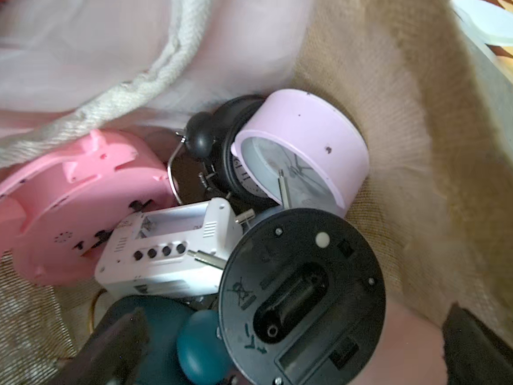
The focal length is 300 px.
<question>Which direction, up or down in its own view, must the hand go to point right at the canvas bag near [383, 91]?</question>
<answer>up</answer>
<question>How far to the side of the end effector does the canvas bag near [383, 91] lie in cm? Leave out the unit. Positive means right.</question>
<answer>3.8</answer>
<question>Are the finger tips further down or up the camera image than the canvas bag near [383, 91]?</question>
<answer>down</answer>
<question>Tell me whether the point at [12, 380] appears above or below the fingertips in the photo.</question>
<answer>below</answer>
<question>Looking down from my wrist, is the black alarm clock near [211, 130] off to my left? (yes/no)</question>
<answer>yes</answer>
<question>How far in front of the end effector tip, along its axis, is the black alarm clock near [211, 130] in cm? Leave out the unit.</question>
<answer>13.0</answer>
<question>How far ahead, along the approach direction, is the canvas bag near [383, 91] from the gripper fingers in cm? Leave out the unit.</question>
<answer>6.0</answer>
